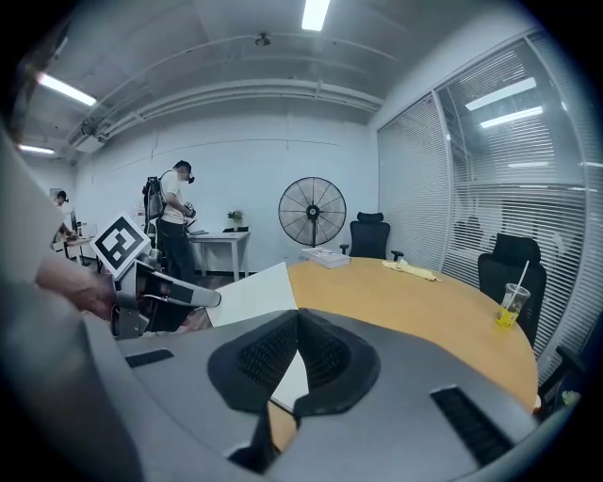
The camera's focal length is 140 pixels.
1. I'd like the distance from the camera to pixel (351, 195). Measure in m. Just the number.
2.07
2. Checking: how far is pixel (220, 215) from my camera right now, in m? Just the number.
1.95
3. how far away is pixel (222, 305) from the camera in this shot
Measure in m. Just the number.
0.19
4. the depth at pixel (361, 168), in m? Just the number.
2.02
5. Range to pixel (223, 126), in m? Just the number.
1.74
6. What's the range from the camera to pixel (364, 275), in m? Just the number.
0.61
7. how far is pixel (364, 275) from pixel (220, 215) in real life
Measure in m. Just the number.
2.07
8. Range to pixel (230, 161), in m? Just the number.
1.85
